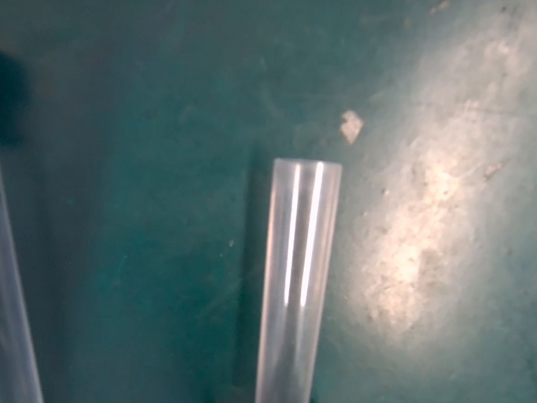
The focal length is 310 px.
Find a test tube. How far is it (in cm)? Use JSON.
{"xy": [301, 273], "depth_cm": 7.8}
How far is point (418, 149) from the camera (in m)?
0.08
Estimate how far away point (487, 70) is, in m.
0.07
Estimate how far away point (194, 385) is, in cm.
9.1
